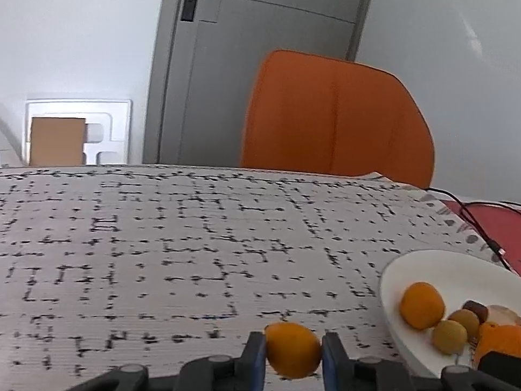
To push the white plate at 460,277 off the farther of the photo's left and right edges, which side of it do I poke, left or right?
Right.
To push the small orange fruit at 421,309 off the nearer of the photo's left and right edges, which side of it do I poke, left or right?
Left.
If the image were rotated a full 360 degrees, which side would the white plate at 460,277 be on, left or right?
Right.
